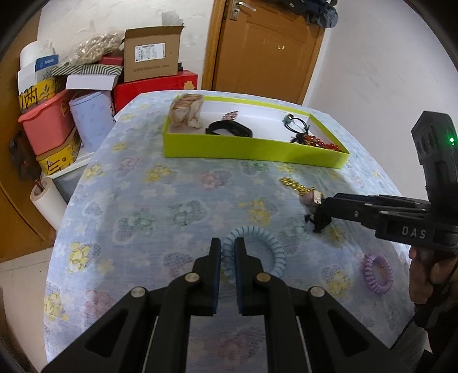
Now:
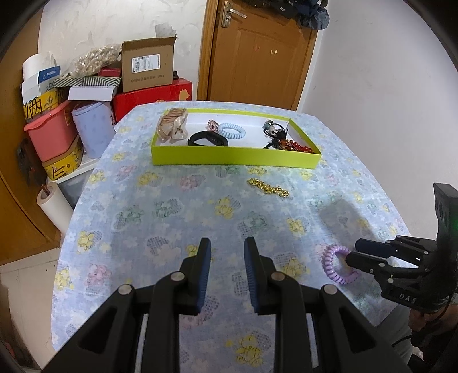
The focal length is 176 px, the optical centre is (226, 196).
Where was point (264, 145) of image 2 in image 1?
[289, 139]
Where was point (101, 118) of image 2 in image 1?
[100, 109]
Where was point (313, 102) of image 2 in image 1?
[319, 99]
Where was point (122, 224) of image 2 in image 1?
[127, 234]
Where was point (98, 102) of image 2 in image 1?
[97, 91]
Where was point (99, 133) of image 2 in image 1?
[98, 125]
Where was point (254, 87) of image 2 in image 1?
[260, 82]
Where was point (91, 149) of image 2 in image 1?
[88, 141]
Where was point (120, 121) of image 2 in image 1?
[121, 111]
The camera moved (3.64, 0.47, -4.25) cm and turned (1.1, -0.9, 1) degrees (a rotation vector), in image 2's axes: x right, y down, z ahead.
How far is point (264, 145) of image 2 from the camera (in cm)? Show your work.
Same point in image 1: (289, 139)
Lens distortion: too large to triangulate
Depth: about 31.5 cm
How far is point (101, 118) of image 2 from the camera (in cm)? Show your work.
Same point in image 1: (100, 109)
Lens distortion: too large to triangulate
Depth: about 54.6 cm
